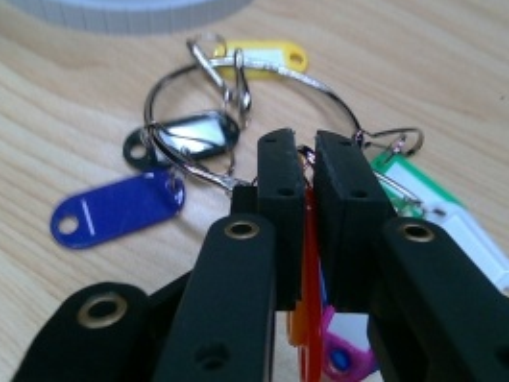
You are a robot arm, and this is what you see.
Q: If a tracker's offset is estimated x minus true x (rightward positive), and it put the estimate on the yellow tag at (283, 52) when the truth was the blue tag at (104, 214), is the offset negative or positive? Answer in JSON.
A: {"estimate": "positive"}
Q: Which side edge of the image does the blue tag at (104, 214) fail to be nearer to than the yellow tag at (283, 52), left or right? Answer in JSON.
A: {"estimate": "right"}
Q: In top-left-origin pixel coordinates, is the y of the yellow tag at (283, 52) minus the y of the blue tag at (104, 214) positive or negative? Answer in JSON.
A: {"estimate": "negative"}
